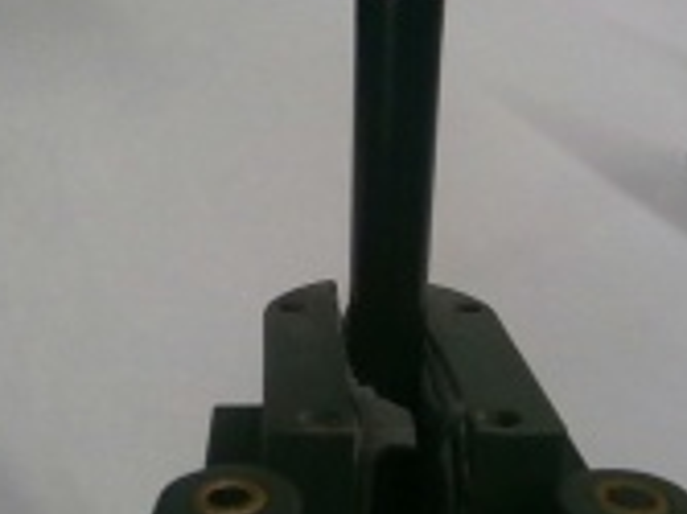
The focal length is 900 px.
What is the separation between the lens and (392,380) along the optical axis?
9.1 cm

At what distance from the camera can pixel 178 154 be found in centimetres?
28.4

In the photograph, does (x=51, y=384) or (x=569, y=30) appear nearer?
(x=51, y=384)

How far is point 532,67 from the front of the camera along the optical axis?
31.8 centimetres

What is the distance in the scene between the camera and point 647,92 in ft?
1.02

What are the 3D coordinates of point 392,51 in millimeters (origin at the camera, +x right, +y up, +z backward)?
(4, 19, -83)

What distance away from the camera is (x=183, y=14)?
332 mm

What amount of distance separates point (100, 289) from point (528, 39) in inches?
6.99

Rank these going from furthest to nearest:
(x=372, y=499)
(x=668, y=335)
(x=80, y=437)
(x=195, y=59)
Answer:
(x=195, y=59), (x=668, y=335), (x=80, y=437), (x=372, y=499)

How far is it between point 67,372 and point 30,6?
6.55 inches

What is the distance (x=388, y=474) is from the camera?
3.30 inches

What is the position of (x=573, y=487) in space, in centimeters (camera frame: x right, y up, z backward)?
(1.9, -1.9, -7.3)

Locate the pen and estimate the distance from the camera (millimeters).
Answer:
[392, 137], 86 millimeters

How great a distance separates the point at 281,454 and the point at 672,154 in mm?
247

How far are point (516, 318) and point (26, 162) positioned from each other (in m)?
0.16

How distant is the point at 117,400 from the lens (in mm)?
226

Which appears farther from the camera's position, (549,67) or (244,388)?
(549,67)

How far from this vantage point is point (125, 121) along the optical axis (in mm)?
294
